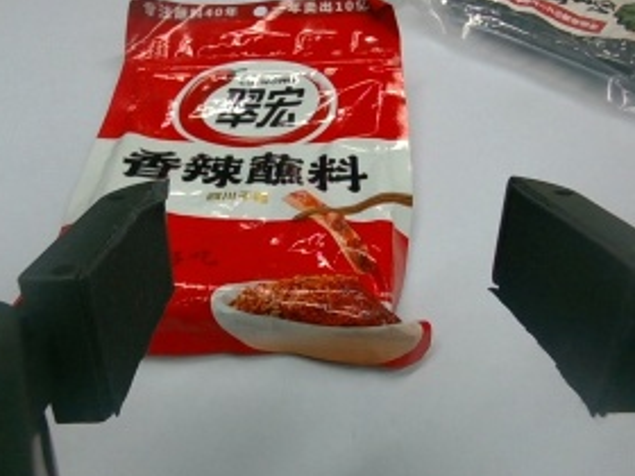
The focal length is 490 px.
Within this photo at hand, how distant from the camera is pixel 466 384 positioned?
0.17m

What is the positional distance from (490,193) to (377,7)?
123mm

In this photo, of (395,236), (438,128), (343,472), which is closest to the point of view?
(343,472)

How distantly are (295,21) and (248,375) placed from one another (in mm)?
203

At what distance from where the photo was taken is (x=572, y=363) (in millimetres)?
88

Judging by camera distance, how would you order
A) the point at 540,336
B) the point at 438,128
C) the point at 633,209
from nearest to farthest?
the point at 540,336 → the point at 633,209 → the point at 438,128

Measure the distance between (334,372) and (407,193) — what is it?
0.285 ft

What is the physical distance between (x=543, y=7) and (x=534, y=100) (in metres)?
0.08

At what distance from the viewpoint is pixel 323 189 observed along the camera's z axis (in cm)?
21.6

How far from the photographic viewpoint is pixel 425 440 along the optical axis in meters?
0.16

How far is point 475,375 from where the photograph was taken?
6.86 inches

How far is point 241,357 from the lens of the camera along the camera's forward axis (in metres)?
0.17

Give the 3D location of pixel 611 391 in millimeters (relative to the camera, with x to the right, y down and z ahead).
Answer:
(48, 25, 81)

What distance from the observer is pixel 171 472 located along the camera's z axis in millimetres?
148

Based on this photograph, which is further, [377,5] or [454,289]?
[377,5]

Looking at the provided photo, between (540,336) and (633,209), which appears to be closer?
(540,336)

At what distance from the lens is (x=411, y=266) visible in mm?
205

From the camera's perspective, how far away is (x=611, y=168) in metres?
0.25

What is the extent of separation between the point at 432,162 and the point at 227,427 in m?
0.16

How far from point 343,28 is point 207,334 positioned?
19.2 cm

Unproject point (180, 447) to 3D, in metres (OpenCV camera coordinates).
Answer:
(-0.043, 0.066, 0.153)

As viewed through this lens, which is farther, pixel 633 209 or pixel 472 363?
pixel 633 209

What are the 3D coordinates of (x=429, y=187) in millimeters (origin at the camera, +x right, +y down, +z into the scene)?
(53, -24, 236)
